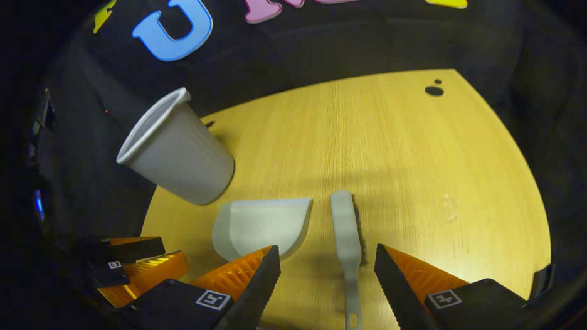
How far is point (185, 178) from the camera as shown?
1.223 feet

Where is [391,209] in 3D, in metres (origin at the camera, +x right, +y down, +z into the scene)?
(0.159, 0.084, 0.294)

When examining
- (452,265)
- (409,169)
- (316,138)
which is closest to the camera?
(452,265)

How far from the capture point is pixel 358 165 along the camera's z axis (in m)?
0.368

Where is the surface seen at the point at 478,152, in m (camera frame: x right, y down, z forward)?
(0.375, -0.033, 0.278)

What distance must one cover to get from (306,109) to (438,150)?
0.360 meters

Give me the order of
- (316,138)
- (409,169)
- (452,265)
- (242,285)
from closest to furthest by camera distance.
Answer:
(242,285), (452,265), (409,169), (316,138)

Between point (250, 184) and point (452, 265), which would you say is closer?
point (452, 265)

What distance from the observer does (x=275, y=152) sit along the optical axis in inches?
18.46

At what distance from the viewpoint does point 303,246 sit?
0.312 m

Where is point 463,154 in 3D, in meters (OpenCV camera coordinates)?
(0.334, -0.025, 0.291)

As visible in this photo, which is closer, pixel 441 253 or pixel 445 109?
pixel 441 253

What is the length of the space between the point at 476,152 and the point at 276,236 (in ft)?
1.452

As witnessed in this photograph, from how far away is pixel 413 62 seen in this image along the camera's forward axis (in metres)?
0.485

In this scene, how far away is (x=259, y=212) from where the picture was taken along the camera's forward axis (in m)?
0.382

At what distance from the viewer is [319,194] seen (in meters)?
0.361

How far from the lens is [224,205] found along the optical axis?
1.379ft

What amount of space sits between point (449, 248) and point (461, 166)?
0.590 ft

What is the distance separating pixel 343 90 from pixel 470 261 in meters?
0.569

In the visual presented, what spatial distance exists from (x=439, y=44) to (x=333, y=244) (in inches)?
27.86

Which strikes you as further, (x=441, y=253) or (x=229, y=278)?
(x=441, y=253)

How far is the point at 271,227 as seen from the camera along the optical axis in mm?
353

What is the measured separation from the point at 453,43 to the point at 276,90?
0.644 meters
